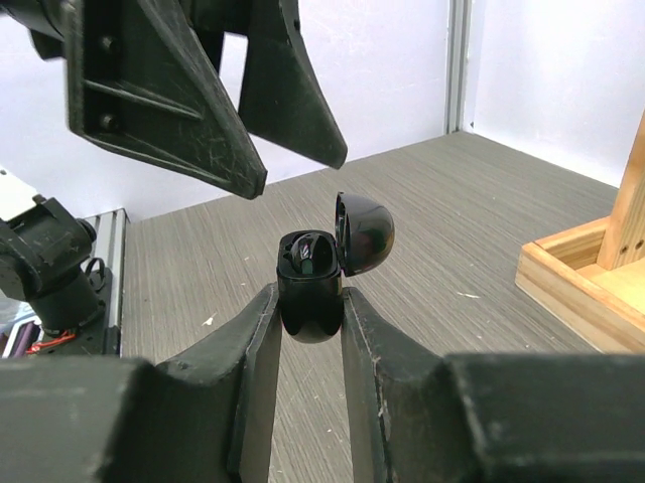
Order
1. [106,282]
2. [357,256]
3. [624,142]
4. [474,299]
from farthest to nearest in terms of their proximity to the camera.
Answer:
[624,142] > [106,282] > [474,299] > [357,256]

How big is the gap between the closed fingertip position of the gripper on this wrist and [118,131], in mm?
109

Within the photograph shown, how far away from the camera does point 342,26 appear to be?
0.711 m

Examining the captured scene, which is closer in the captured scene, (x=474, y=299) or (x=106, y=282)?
(x=474, y=299)

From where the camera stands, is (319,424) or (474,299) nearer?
(319,424)

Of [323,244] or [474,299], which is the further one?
[474,299]

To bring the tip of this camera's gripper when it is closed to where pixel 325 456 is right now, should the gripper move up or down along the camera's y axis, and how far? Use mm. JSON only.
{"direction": "down", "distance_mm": 147}

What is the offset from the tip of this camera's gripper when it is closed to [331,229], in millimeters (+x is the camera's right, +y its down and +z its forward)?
(23, -41, 433)

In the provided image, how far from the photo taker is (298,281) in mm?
117

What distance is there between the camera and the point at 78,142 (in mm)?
652

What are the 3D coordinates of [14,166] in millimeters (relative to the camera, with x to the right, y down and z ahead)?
(-492, -130, 637)

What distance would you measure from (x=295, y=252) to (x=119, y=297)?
0.469 meters

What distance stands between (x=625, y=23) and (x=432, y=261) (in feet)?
1.391

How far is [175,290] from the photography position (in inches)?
20.11

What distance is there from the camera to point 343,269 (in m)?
0.121

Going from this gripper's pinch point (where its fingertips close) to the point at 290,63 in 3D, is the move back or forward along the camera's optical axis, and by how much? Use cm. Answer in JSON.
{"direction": "forward", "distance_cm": 6.2}

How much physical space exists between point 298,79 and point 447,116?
76.1 centimetres

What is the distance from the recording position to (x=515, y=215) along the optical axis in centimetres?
55.0

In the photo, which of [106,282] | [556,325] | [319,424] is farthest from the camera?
[106,282]

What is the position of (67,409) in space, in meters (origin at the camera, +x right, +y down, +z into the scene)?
(-0.020, 0.013, 0.032)

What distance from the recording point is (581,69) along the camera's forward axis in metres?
0.605

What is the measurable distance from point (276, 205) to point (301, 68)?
46.3 centimetres

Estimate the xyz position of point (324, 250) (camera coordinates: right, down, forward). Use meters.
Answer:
(0.002, 0.001, 0.121)

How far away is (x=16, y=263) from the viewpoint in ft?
1.238

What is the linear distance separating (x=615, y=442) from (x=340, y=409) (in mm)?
335

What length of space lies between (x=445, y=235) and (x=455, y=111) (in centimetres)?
46.1

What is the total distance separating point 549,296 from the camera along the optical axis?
15.37 inches
